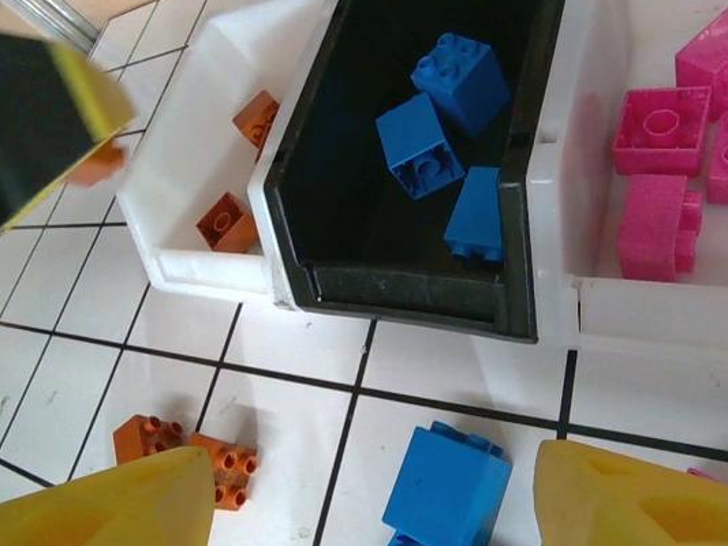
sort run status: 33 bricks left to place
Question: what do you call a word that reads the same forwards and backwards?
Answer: It's called a palindrome.

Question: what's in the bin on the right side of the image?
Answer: The right bin has pink toy bricks in it.

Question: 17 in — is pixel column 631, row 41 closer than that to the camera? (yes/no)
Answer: yes

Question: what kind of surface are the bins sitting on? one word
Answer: Tile

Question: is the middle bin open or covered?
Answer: open at the top

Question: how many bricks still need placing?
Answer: There are 33 bricks left to place.

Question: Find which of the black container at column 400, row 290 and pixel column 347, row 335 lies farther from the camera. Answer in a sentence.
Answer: The more distant is pixel column 347, row 335.

